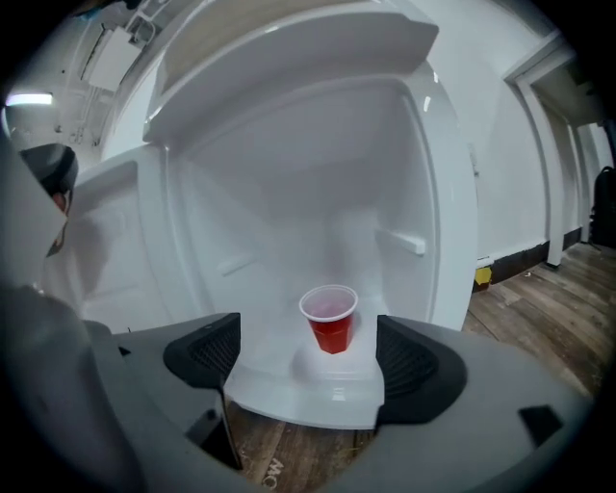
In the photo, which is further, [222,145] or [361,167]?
[361,167]

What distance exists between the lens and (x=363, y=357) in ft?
0.526

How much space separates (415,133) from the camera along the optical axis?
0.260 ft

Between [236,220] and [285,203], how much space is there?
0.316 feet

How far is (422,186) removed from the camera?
0.313 feet

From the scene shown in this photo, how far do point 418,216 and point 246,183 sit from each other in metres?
0.240

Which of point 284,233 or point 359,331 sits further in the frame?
point 284,233

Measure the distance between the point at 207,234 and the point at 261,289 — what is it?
0.418 feet

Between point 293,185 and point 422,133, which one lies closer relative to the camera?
point 422,133

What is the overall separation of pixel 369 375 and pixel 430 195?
8.07 inches

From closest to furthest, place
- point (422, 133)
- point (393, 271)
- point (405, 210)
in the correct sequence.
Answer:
point (422, 133) → point (405, 210) → point (393, 271)

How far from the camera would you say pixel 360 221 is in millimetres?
246

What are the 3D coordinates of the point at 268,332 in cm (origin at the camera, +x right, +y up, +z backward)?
(-7.2, -15.6, -22.9)

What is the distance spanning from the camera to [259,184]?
0.245 metres

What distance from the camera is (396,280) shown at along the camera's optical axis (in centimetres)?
18.6

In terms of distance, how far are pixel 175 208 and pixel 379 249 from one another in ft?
0.993

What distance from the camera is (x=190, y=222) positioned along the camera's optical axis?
134 millimetres

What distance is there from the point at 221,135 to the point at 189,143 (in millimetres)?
47

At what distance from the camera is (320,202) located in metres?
0.249

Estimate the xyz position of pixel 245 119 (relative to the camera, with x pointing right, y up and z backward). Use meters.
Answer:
(-0.056, 0.110, -0.099)

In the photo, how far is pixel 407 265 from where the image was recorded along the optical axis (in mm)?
146

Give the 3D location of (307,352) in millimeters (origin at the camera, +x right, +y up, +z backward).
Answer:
(-2, -161, -186)

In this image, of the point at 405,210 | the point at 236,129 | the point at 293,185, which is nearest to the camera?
the point at 236,129
